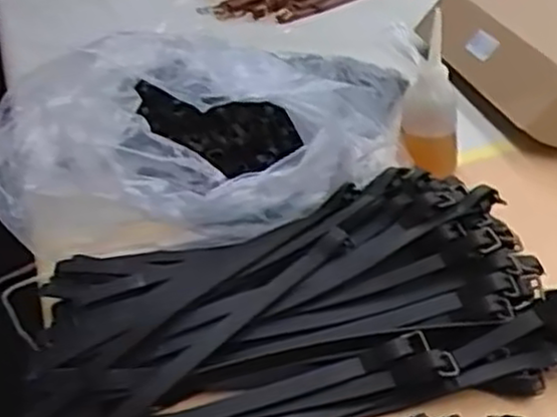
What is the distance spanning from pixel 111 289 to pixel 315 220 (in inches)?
7.38

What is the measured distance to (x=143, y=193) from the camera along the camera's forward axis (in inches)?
25.11

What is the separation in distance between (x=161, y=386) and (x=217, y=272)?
115 mm

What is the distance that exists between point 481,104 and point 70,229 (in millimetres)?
449

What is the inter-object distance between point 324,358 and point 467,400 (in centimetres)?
10.8

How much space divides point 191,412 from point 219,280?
119 millimetres

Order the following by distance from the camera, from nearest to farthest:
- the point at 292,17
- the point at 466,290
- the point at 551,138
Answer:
1. the point at 466,290
2. the point at 551,138
3. the point at 292,17

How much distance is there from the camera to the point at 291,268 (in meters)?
0.629

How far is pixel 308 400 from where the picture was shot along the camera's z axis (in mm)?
551

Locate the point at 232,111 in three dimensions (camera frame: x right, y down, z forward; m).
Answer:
(-0.049, -0.103, 0.815)

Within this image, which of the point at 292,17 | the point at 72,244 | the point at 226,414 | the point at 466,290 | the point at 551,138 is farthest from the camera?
the point at 292,17

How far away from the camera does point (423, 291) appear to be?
60.7cm

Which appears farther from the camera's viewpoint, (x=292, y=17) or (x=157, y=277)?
(x=292, y=17)

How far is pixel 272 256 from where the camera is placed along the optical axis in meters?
0.645

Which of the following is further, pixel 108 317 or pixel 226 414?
pixel 108 317

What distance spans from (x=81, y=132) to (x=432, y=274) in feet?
1.170

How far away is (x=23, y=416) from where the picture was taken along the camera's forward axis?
53.3cm

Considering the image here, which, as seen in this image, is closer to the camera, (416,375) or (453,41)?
(416,375)

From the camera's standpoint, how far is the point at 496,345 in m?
0.566

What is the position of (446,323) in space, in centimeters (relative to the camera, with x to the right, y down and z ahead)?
(12.7, 8.7, 57.7)

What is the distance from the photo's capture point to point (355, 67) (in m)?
0.907

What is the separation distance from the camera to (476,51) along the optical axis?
95.7 cm

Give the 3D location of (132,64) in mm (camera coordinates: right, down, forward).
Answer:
(-169, -167, 889)
